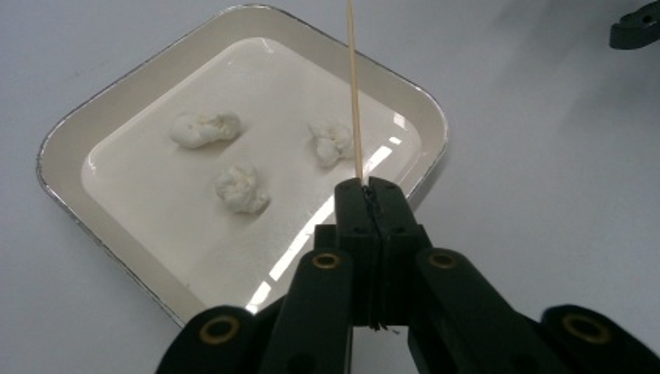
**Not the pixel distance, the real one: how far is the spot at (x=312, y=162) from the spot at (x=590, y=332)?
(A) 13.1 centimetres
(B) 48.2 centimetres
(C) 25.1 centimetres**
A

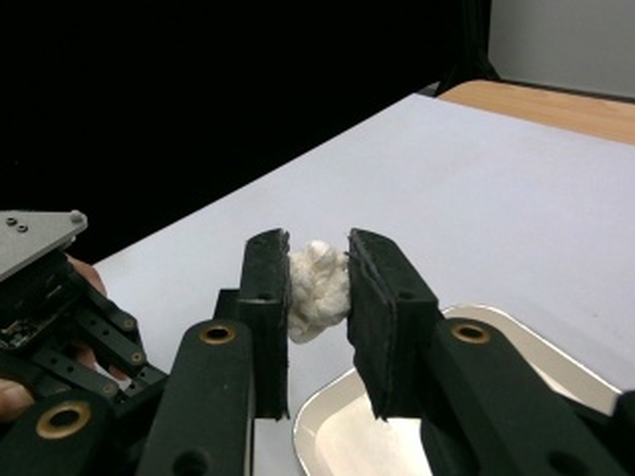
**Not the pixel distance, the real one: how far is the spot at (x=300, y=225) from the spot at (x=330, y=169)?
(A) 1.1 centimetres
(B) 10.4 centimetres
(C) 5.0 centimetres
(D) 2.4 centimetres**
B

